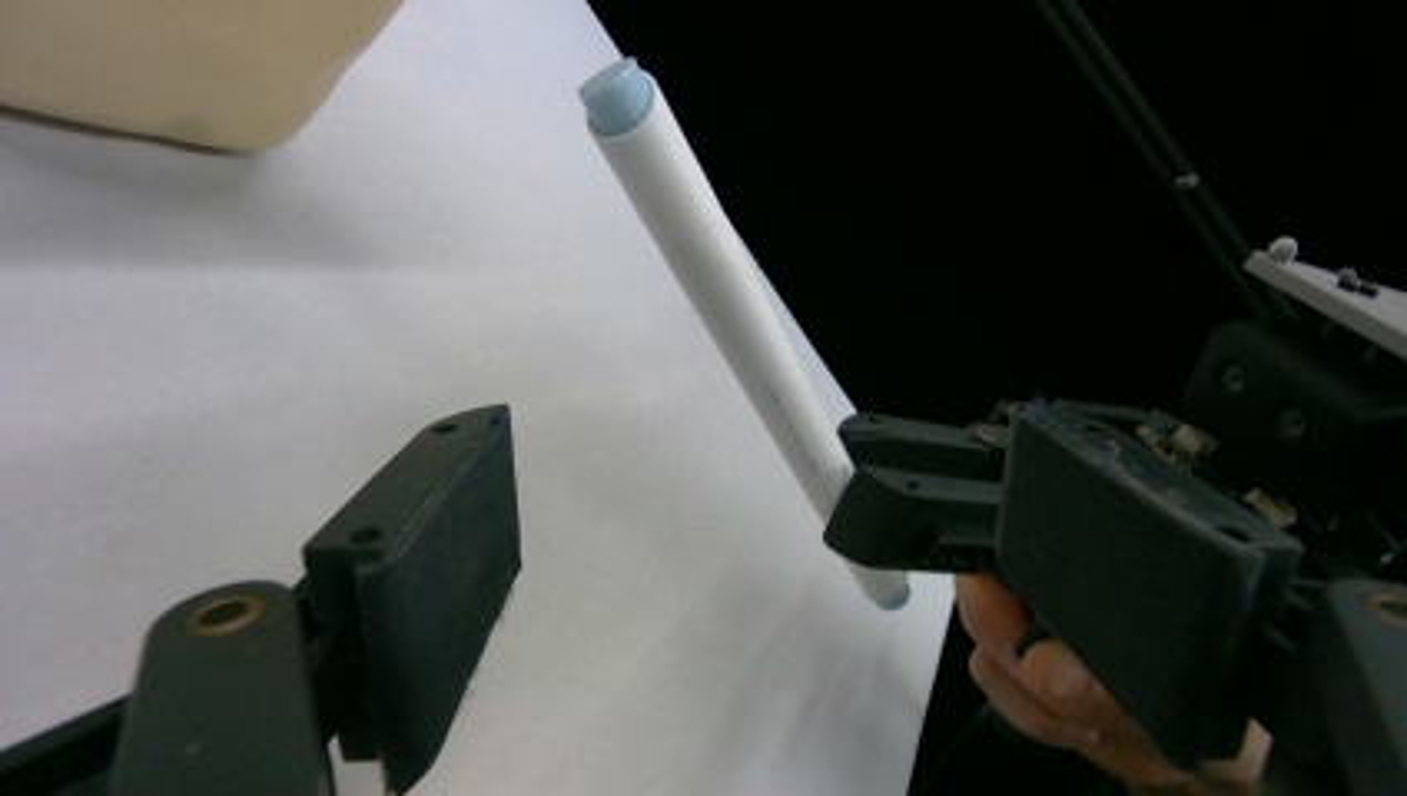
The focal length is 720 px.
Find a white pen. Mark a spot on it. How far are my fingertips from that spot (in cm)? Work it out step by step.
Where the fingertips would meet: at (764, 446), depth ≈ 11.4 cm
White pen: at (695, 247), depth ≈ 14.0 cm
Forward = object depth − fingertip depth = 14.0 − 11.4 = 2.6 cm
Right of the fingertips ≈ -1.1 cm
Down from the fingertips ≈ -3.7 cm
Straight-line distance = √(forward² + right² + down²) = √(2.6² + (-1.1)² + (-3.7)²) = 4.7 cm
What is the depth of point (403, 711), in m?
0.069
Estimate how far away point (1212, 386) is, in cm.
19.3
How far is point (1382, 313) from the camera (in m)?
0.168
